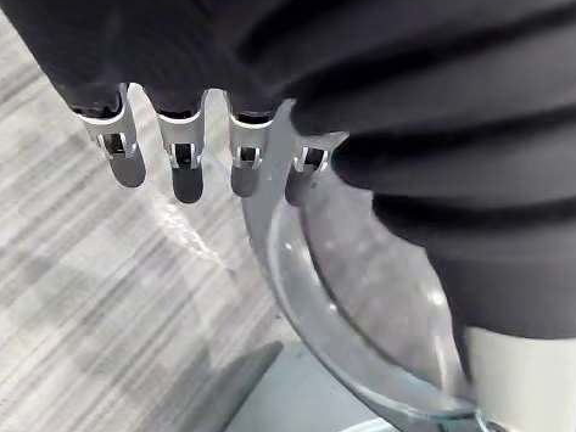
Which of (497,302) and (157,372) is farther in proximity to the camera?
(157,372)

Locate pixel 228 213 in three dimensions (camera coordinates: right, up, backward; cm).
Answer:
(-11.8, 0.4, -71.0)

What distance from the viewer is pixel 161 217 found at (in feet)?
2.079

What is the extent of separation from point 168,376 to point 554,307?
23.84 inches

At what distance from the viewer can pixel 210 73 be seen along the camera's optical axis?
0.075 m

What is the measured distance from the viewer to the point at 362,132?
7.6 cm

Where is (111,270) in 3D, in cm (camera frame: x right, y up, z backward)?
(-29.0, -8.9, -57.4)

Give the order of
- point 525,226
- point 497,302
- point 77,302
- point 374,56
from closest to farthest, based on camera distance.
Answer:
point 374,56, point 525,226, point 497,302, point 77,302

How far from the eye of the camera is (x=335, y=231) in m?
0.330

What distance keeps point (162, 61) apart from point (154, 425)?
25.94 inches

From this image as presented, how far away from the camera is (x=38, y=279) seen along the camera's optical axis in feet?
1.688

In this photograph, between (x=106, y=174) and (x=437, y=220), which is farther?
(x=106, y=174)

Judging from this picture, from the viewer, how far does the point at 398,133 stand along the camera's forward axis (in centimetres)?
10.3

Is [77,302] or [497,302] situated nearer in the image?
[497,302]

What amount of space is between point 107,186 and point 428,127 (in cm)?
59.7

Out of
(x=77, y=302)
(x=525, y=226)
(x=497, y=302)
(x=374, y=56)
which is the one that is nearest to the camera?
(x=374, y=56)

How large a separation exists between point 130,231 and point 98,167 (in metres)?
0.116

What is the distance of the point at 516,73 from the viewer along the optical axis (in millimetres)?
80

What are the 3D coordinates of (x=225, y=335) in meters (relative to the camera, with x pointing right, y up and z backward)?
(-0.118, -0.225, -0.667)

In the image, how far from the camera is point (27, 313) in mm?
499

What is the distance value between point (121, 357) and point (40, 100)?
42.2cm

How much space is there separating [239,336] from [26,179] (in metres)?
0.441

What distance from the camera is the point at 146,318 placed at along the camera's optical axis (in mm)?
593
